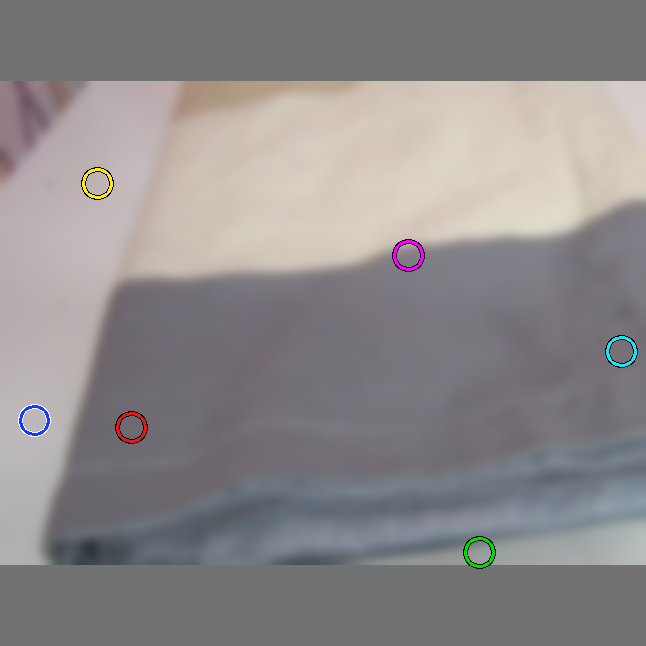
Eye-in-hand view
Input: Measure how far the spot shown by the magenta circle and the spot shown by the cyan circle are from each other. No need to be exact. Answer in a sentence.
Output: I'd say 9 centimeters.
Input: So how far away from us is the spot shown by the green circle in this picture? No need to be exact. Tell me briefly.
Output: Maybe 17 centimeters.
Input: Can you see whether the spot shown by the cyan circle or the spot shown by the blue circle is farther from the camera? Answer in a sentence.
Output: The spot shown by the blue circle is the farther one.
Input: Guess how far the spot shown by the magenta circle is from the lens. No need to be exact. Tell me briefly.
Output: Roughly 25 centimeters from the viewpoint.
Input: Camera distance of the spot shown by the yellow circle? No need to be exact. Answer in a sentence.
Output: I'd estimate 35 centimeters.
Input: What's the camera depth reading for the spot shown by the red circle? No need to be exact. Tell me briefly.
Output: 21 centimeters, roughly.
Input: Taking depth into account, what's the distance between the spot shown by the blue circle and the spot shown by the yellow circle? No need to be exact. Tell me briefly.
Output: roughly 14 centimeters
